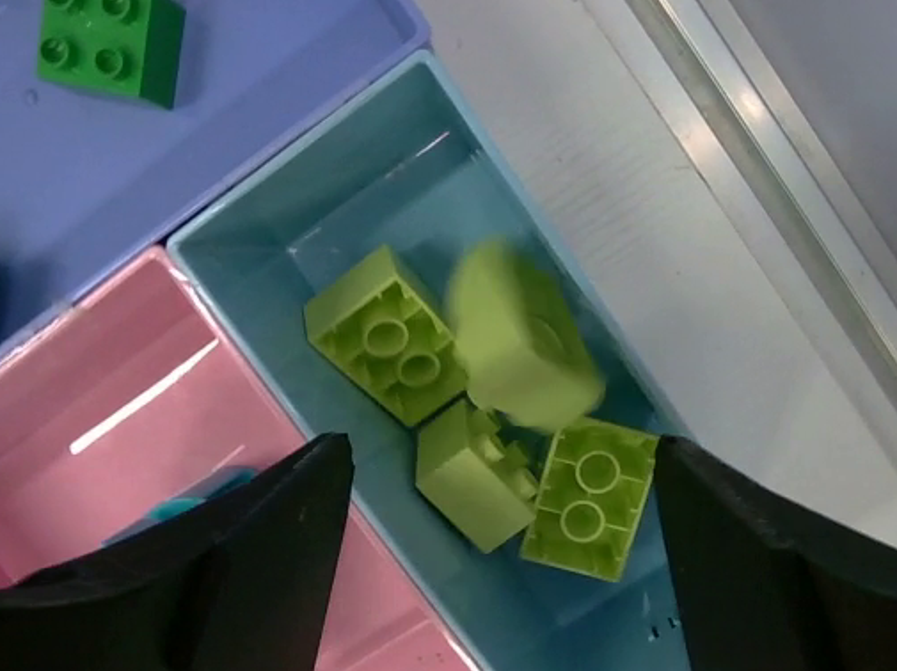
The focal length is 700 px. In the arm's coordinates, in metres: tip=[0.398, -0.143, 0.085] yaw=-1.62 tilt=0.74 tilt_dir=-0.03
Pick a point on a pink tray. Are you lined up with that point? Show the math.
Pink tray: at (134, 398)
Where the gripper would land if it went straight down: (504, 417)
Gap right in the image: about -0.123 m
Gap up in the image: about -0.002 m
Image right, in the arm's axes = (cos(yaw), sin(yaw)) = (cos(-1.62), sin(-1.62)) = (-0.049, -0.999)
Image up, in the arm's axes = (-sin(yaw), cos(yaw)) = (0.999, -0.049)
Move = gap right * image right + gap up * image up = -0.123 * (-0.049, -0.999) + (-0.002) * (0.999, -0.049) = (0.004, 0.123) m
Target = tip + move = (0.398, -0.143) + (0.004, 0.123) = (0.402, -0.020) m
Length of the move = sqrt(0.004^2 + 0.123^2) = 0.123 m
Lined up (within 0.02 m)? 0.123 >= 0.02, so no
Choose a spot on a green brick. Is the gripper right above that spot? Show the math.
Green brick: at (109, 31)
Where the gripper would land if it went straight down: (504, 417)
Gap right in the image: about -0.112 m
Gap up in the image: about 0.109 m
Image right, in the arm's axes = (cos(yaw), sin(yaw)) = (cos(-1.62), sin(-1.62)) = (-0.049, -0.999)
Image up, in the arm's axes = (-sin(yaw), cos(yaw)) = (0.999, -0.049)
Move = gap right * image right + gap up * image up = -0.112 * (-0.049, -0.999) + 0.109 * (0.999, -0.049) = (0.114, 0.107) m
Target = tip + move = (0.398, -0.143) + (0.114, 0.107) = (0.512, -0.036) m
Length of the move = sqrt(0.114^2 + 0.107^2) = 0.156 m
Lined up (within 0.02 m)? 0.156 >= 0.02, so no
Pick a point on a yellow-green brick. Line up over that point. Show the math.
Yellow-green brick: at (476, 478)
Where the gripper would land if it went straight down: (504, 417)
Gap right in the image: about -0.008 m
Gap up in the image: about -0.019 m
Image right, in the arm's axes = (cos(yaw), sin(yaw)) = (cos(-1.62), sin(-1.62)) = (-0.049, -0.999)
Image up, in the arm's axes = (-sin(yaw), cos(yaw)) = (0.999, -0.049)
Move = gap right * image right + gap up * image up = -0.008 * (-0.049, -0.999) + (-0.019) * (0.999, -0.049) = (-0.019, 0.009) m
Target = tip + move = (0.398, -0.143) + (-0.019, 0.009) = (0.379, -0.134) m
Length of the move = sqrt((-0.019)^2 + 0.009^2) = 0.021 m
Already lined up (within 0.02 m)? 0.021 >= 0.02, so no
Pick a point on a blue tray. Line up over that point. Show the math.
Blue tray: at (63, 181)
Where the gripper would land if it went straight down: (504, 417)
Gap right in the image: about -0.142 m
Gap up in the image: about 0.069 m
Image right, in the arm's axes = (cos(yaw), sin(yaw)) = (cos(-1.62), sin(-1.62)) = (-0.049, -0.999)
Image up, in the arm's axes = (-sin(yaw), cos(yaw)) = (0.999, -0.049)
Move = gap right * image right + gap up * image up = -0.142 * (-0.049, -0.999) + 0.069 * (0.999, -0.049) = (0.076, 0.138) m
Target = tip + move = (0.398, -0.143) + (0.076, 0.138) = (0.474, -0.005) m
Length of the move = sqrt(0.076^2 + 0.138^2) = 0.158 m
Already lined up (within 0.02 m)? 0.158 >= 0.02, so no
